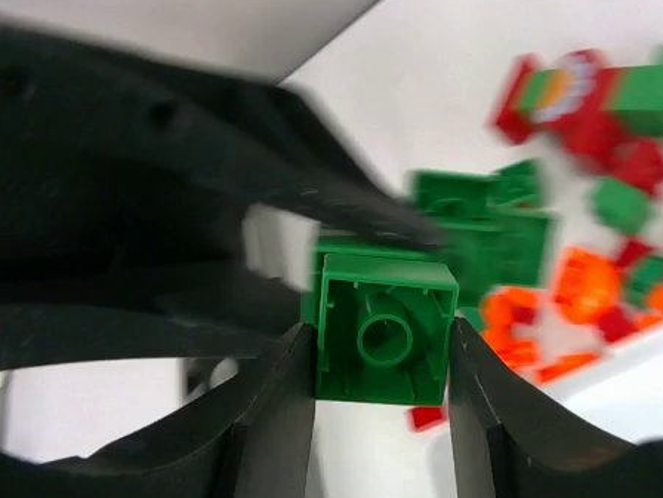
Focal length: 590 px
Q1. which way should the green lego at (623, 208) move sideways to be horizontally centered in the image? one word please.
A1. left

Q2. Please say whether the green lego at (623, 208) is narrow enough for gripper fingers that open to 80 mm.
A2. yep

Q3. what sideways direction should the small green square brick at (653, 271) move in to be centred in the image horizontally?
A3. left

